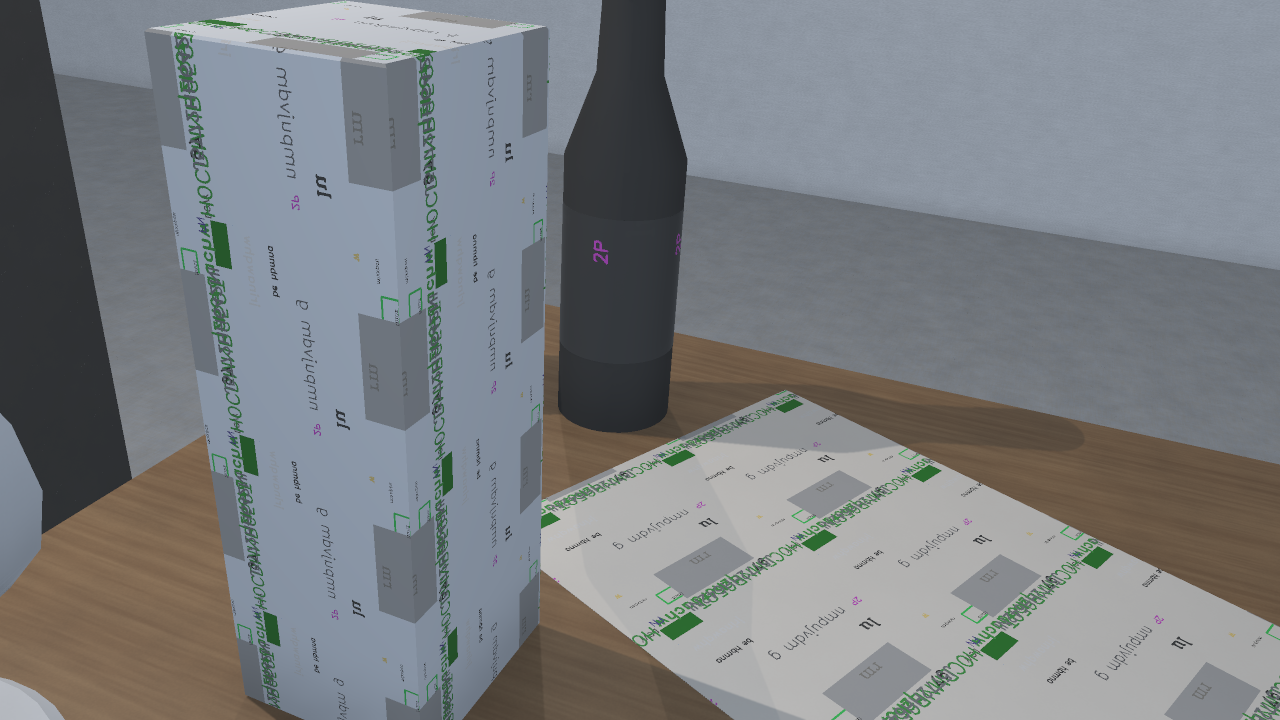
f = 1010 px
[request] At what distance from the camera does the box at (366, 340) appear, in metres? Answer in JSON.
[reply] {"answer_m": 0.263}
[request] Where along the depth axis is the spot at pixel (965, 346), counting from the camera, in metres? Answer in JSON.
[reply] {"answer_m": 2.133}
[request] Find the distance between the spot at pixel (445, 344) and the camera. (Unit: metres) Answer in JSON.
[reply] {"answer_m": 0.279}
[request] I want to know how far the spot at pixel (257, 358) is from the camera. (Unit: metres) Answer in JSON.
[reply] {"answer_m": 0.282}
[request] Say the depth of the spot at pixel (939, 261). (Unit: metres) Answer in JSON.
[reply] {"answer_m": 2.600}
[request] How much extra distance from the camera does the spot at pixel (1272, 289) have compared with the spot at pixel (1208, 679), in metres? Answer in JSON.
[reply] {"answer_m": 2.172}
